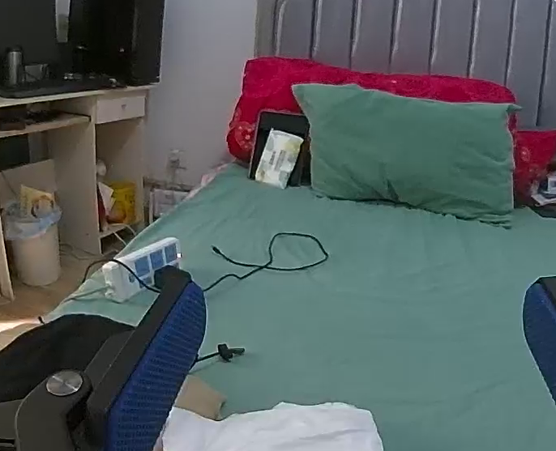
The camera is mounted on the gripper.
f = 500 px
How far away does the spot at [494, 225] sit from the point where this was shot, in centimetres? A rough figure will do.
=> Around 133cm.
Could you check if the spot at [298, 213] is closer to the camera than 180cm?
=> Yes.
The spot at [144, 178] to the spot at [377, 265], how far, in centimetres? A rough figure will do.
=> Around 155cm.
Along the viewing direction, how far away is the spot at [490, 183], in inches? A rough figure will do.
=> Around 54in.
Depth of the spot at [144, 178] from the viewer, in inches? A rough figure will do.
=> Around 92in.
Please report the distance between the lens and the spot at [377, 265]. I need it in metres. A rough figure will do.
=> Around 1.09m.
